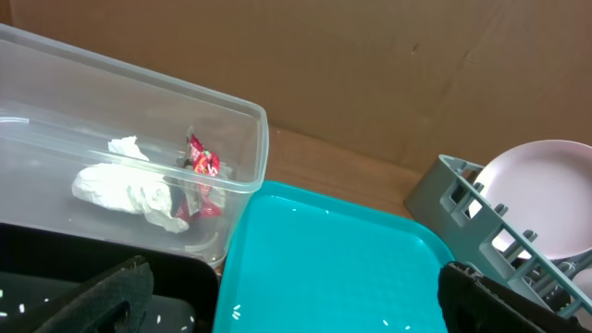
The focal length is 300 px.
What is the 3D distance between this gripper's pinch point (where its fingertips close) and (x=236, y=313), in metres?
0.19

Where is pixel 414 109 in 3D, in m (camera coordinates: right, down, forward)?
(0.238, -0.117, 0.606)

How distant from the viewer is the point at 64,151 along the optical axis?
24.8 centimetres

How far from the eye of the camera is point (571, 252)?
370 millimetres

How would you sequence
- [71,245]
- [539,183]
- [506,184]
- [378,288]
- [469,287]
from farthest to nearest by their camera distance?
[506,184] → [539,183] → [378,288] → [71,245] → [469,287]

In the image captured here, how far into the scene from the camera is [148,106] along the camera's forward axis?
1.208 ft

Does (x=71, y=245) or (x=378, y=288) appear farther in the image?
(x=378, y=288)

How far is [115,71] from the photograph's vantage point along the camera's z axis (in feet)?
1.13

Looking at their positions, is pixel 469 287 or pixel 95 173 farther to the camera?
pixel 95 173

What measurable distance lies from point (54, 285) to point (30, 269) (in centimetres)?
2.0

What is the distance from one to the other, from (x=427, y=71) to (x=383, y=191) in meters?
0.24

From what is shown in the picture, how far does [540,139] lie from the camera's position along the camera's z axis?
0.65 meters

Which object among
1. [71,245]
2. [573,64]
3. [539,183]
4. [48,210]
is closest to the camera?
[71,245]

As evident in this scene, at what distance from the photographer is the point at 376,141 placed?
0.64m

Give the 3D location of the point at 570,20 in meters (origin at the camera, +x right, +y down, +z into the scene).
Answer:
(0.483, -0.259, 0.527)

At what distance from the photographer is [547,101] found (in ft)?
1.98

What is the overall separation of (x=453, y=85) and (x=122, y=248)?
607 mm

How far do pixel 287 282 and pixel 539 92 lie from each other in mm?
634

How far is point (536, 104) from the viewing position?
608mm

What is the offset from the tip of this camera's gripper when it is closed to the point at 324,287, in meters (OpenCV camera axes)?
(0.029, 0.090, 0.214)

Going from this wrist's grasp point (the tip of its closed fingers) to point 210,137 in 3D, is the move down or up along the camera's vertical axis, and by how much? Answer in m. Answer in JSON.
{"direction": "up", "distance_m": 0.073}

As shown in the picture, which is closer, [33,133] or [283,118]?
[33,133]

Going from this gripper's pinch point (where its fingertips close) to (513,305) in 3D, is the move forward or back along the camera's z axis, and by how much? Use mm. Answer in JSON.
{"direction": "back", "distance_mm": 29}

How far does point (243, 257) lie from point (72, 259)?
0.468ft

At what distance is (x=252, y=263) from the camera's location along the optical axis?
0.30m

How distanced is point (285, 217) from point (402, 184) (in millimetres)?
311

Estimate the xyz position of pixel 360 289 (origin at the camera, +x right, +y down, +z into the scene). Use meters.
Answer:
(0.068, 0.132, 0.323)
